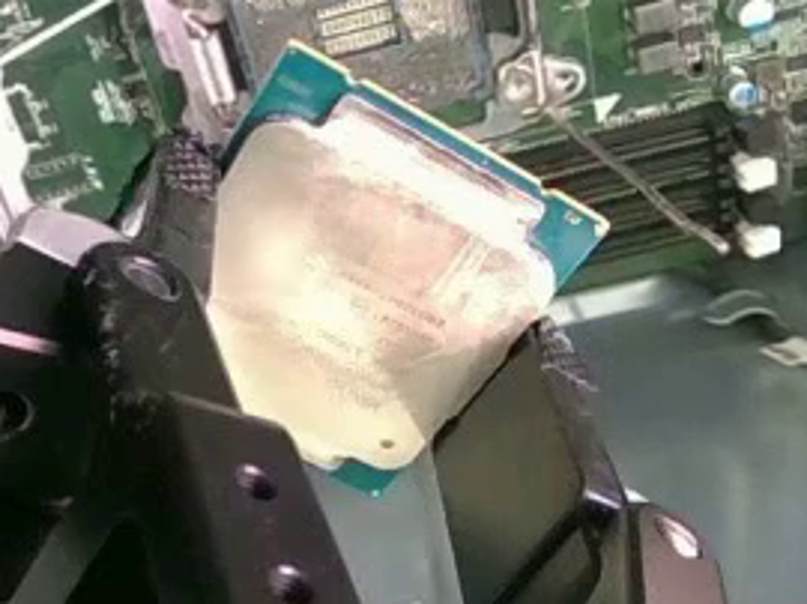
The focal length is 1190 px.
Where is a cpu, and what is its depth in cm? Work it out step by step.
Position in the image: (381, 246)
Opposite edges: (217, 196), (497, 362)
Size in pixels = √((497 - 217)² + (362 - 196)²) = 326 px
Real size ≈ 4.1 cm
Depth = focal length · real size / size in pixels = 1190 · 4.1 / 326 = 15.0 cm
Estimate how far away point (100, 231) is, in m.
0.125
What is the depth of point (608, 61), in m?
0.292
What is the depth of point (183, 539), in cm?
8.0
